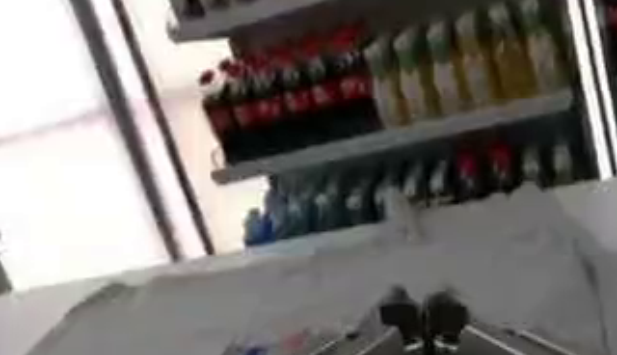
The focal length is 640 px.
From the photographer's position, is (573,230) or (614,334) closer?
(614,334)

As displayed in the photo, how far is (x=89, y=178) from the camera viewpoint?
2652 mm

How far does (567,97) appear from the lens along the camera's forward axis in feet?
4.273

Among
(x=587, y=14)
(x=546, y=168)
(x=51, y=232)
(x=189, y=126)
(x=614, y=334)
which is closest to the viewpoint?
(x=614, y=334)

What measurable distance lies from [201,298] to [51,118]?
215.0 cm

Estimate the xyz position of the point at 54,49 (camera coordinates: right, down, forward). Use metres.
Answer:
(-0.916, -0.470, 2.504)

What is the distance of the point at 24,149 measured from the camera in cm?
271.6

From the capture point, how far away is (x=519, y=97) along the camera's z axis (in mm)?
1351

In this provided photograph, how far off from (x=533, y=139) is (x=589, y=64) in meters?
0.366

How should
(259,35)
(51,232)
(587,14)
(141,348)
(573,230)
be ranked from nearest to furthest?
1. (573,230)
2. (141,348)
3. (587,14)
4. (259,35)
5. (51,232)

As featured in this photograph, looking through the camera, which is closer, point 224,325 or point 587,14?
point 224,325

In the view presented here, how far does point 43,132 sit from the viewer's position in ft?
8.700

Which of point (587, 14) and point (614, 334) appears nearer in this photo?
point (614, 334)

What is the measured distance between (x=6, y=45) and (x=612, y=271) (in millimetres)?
2569

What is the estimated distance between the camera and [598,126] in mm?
1192

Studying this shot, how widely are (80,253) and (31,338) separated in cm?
215.9

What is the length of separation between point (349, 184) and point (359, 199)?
128 mm

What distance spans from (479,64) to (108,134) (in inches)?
64.25

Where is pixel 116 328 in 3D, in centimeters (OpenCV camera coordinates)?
(-18.9, 15.1, 67.3)

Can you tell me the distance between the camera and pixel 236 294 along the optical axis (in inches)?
25.87

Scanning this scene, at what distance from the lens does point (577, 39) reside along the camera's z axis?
115.8cm

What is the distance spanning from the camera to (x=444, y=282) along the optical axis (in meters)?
0.528

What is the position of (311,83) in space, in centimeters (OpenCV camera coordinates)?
(1.2, -21.9, 151.5)
